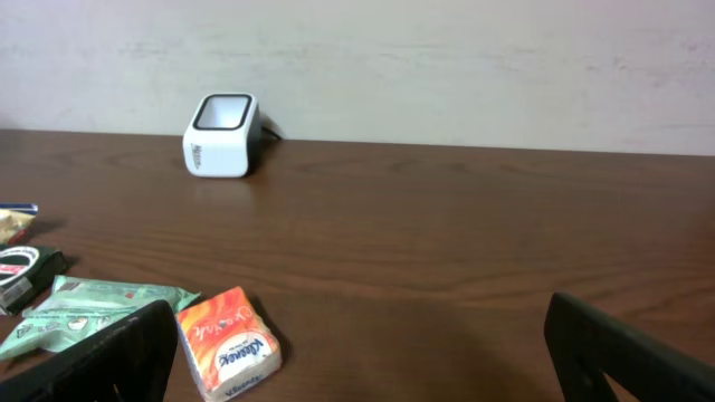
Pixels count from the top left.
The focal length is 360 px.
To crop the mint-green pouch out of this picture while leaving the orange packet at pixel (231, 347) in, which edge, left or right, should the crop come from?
left
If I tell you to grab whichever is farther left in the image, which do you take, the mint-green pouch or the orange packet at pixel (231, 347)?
the mint-green pouch
